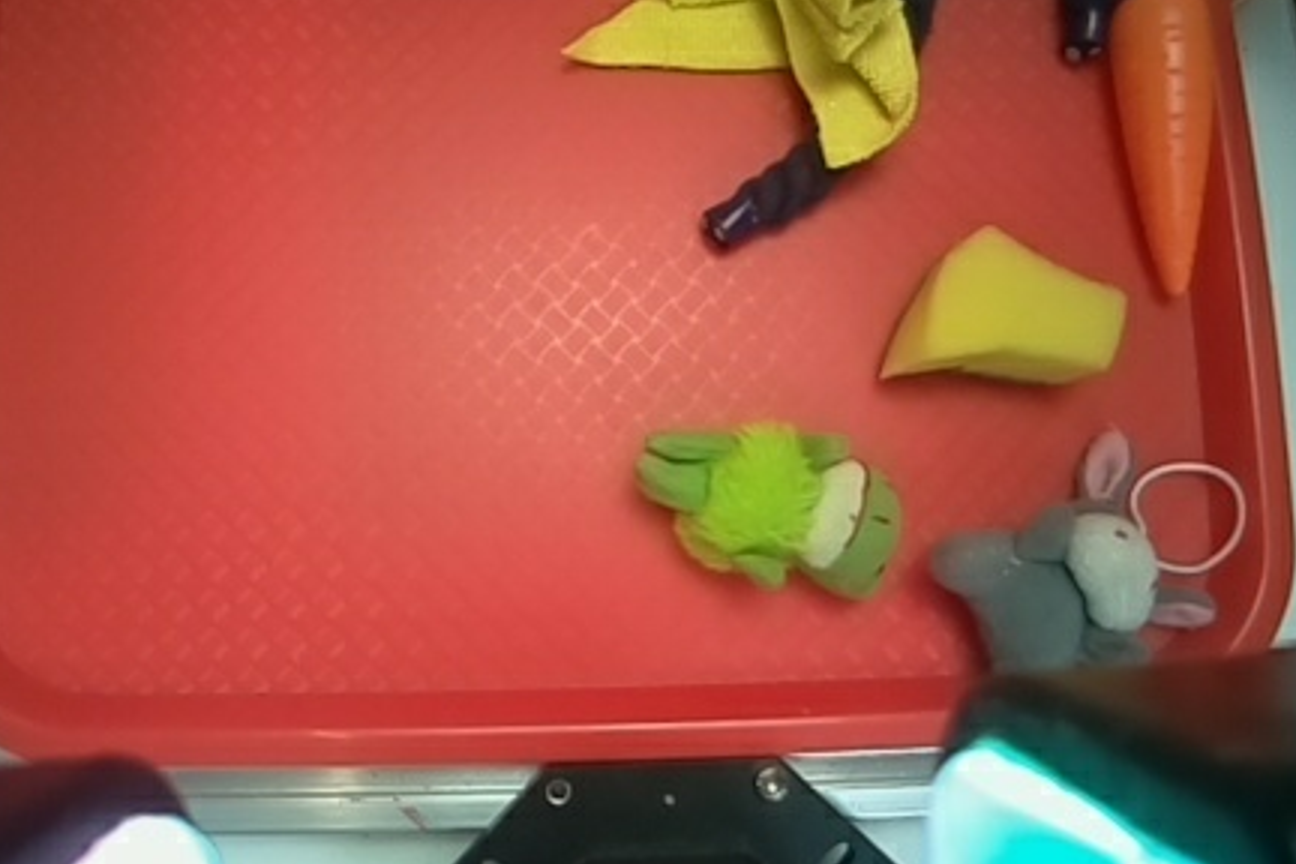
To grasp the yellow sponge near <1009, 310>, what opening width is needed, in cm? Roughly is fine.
Approx. 4 cm

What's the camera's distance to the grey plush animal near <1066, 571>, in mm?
Approx. 273 mm

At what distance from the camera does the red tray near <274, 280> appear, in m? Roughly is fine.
Approx. 0.30 m

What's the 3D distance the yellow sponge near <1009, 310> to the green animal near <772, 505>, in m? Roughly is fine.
Approx. 0.09 m

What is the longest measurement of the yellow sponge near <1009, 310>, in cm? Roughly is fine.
Approx. 6 cm

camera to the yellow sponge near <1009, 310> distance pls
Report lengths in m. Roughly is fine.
Approx. 0.28 m

